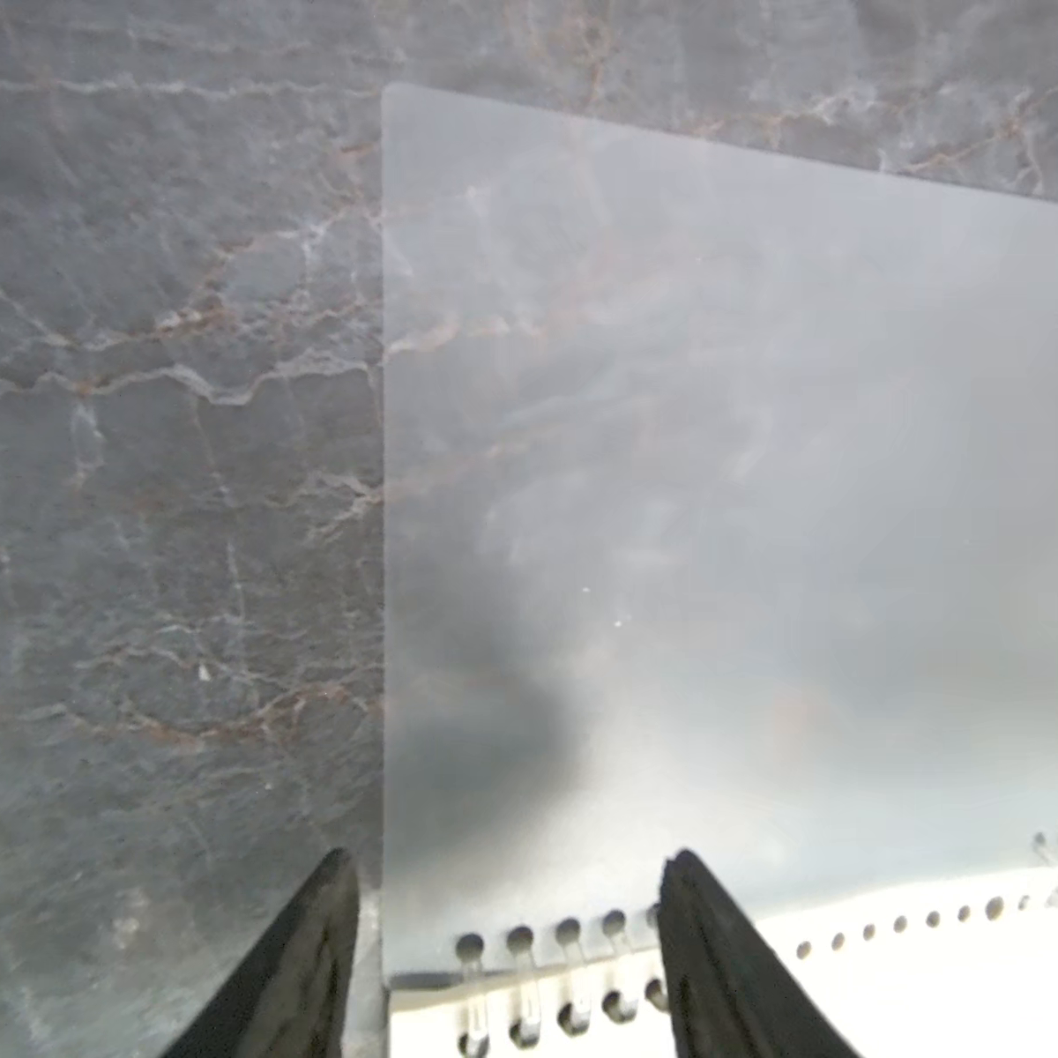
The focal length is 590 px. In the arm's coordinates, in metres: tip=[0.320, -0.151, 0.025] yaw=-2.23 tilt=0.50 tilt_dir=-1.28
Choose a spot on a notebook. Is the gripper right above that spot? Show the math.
Notebook: pixel (775, 402)
Spot straight below the gripper: (483, 807)
Offset right in the image: about 0.064 m
Offset up in the image: about 0.075 m
Image right, in the arm's axes = (cos(yaw), sin(yaw)) = (cos(-2.23), sin(-2.23)) = (-0.612, -0.790)
Image up, in the arm's axes = (-sin(yaw), cos(yaw)) = (0.790, -0.612)
Move = offset right * image right + offset up * image up = 0.064 * (-0.612, -0.790) + 0.075 * (0.790, -0.612) = (0.020, -0.096) m
Target = tip + move = (0.320, -0.151) + (0.020, -0.096) = (0.340, -0.247) m
Length of the move = sqrt(0.020^2 + (-0.096)^2) = 0.098 m
Lined up (within 0.02 m)? 0.098 >= 0.02, so no
